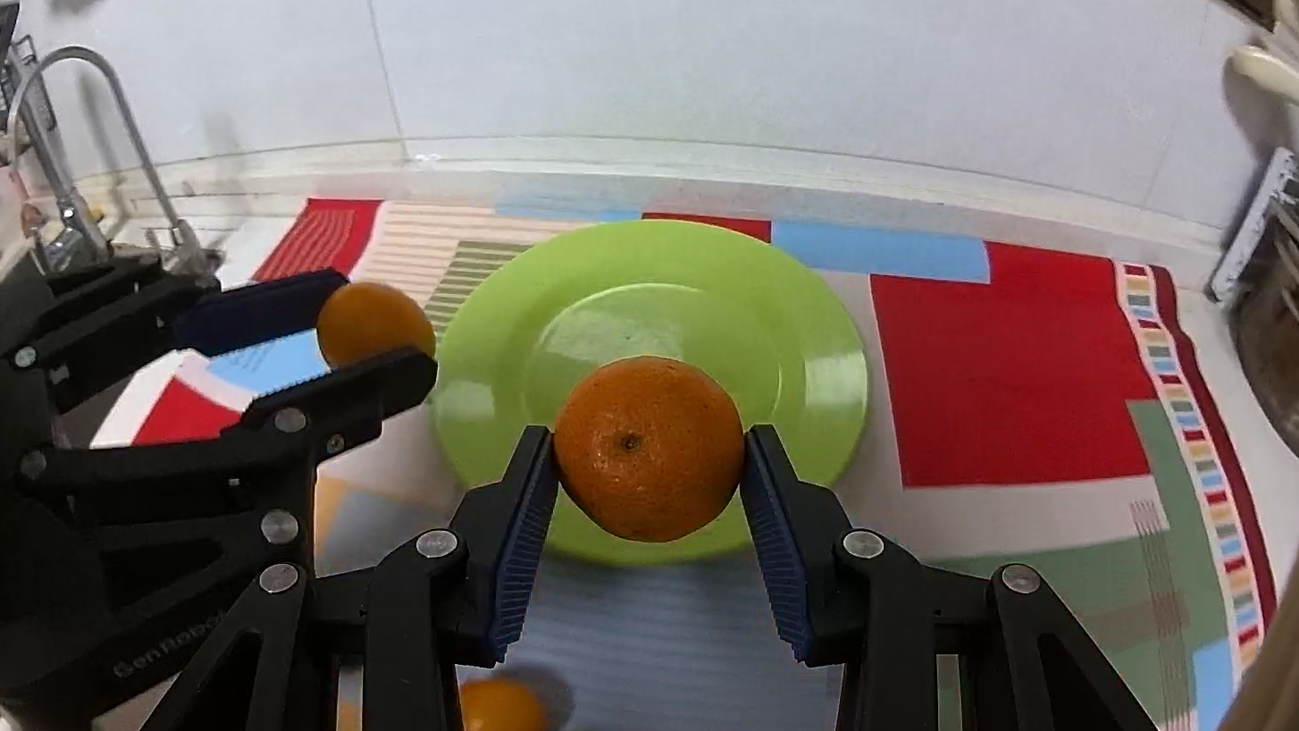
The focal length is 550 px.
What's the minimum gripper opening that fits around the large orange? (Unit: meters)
0.038 meters, roughly.
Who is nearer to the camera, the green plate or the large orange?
The large orange is closest.
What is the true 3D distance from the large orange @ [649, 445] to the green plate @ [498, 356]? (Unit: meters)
I get 0.198 meters.
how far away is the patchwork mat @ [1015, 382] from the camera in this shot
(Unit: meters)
I'd estimate 0.264 meters.
